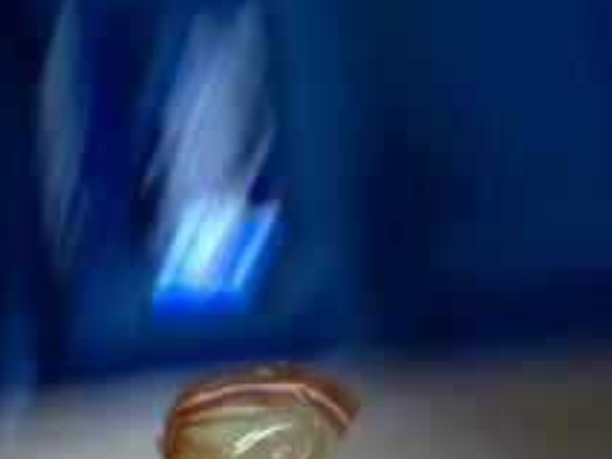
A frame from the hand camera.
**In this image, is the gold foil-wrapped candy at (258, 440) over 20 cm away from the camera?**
no

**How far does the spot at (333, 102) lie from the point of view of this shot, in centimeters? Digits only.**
27.1

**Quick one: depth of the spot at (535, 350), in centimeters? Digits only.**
28.1

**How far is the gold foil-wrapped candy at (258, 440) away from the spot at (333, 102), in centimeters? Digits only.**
19.1

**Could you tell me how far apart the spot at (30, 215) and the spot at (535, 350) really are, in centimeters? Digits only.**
15.1

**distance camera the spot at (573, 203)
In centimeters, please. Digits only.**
28.0

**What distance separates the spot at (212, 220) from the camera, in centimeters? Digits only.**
26.3

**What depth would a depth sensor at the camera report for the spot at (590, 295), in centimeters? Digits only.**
27.9

